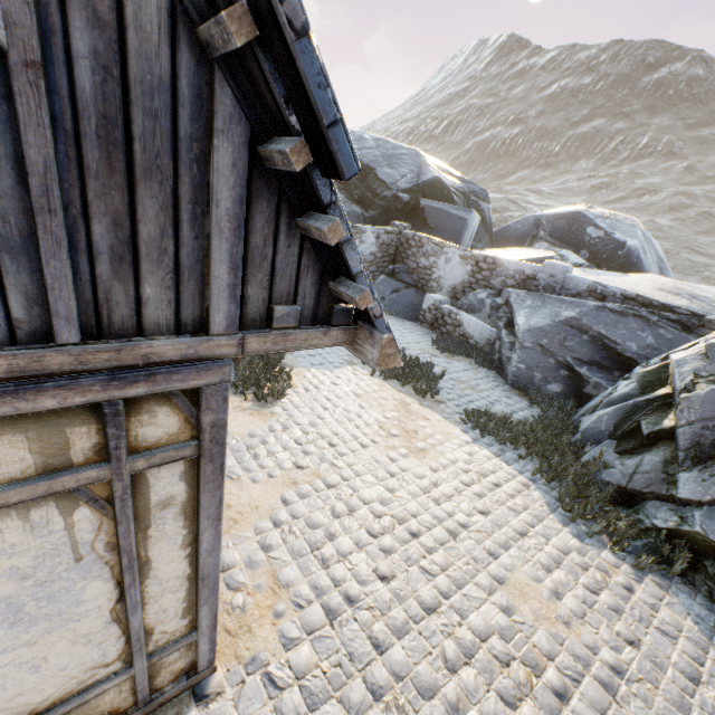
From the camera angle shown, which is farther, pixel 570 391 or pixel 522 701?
pixel 570 391

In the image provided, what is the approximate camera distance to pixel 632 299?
9.34 m

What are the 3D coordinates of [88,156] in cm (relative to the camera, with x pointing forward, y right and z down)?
(127, -95, -71)

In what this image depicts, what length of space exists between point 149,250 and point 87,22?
28.1 inches

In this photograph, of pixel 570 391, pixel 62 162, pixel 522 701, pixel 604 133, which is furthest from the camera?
pixel 604 133

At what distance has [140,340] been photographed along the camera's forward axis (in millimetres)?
1604

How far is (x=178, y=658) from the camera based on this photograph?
2.77 meters

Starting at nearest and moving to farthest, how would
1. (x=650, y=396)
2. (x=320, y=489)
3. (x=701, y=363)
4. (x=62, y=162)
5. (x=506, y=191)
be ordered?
(x=62, y=162) < (x=320, y=489) < (x=701, y=363) < (x=650, y=396) < (x=506, y=191)

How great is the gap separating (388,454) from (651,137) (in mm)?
85353

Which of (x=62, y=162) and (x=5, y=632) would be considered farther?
(x=5, y=632)

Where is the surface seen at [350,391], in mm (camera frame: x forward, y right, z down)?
(7902, -161, 753)

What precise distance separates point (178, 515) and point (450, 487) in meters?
4.54

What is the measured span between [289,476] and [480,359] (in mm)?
7288

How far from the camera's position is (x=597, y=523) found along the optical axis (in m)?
5.32

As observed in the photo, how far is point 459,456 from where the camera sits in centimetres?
652

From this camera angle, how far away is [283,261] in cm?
189

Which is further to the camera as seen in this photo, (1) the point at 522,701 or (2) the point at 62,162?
(1) the point at 522,701

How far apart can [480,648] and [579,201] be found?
61.5m

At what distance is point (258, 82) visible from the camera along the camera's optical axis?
1.36 meters

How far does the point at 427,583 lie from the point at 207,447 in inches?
136

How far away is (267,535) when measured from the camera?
434 centimetres

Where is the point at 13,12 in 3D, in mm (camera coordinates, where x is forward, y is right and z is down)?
(1019, -979, -982)

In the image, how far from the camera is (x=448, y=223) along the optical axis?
1580cm
